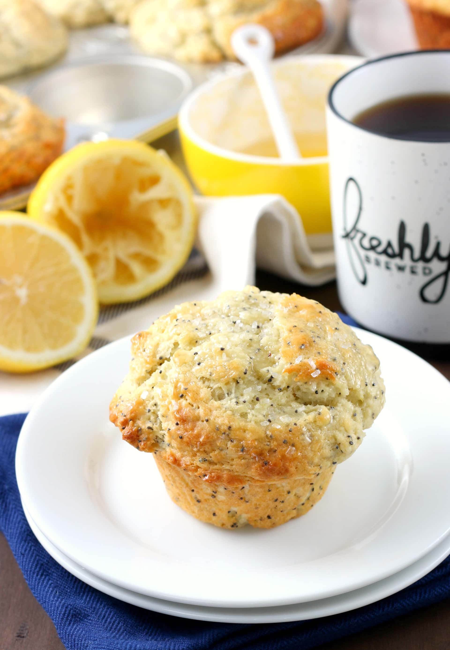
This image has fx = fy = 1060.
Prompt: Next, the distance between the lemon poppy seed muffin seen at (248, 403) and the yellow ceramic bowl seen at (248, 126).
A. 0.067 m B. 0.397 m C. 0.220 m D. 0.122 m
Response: C. 0.220 m

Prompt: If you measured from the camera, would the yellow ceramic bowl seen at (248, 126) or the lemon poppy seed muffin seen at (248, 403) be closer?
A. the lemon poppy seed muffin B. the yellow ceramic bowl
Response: A. the lemon poppy seed muffin

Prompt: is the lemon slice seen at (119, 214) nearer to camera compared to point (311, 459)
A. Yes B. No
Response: B. No

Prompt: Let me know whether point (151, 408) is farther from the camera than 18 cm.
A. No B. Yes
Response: B. Yes

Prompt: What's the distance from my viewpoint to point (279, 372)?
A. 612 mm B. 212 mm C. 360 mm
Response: C. 360 mm

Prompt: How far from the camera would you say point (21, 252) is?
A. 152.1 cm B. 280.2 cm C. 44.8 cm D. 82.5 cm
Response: C. 44.8 cm

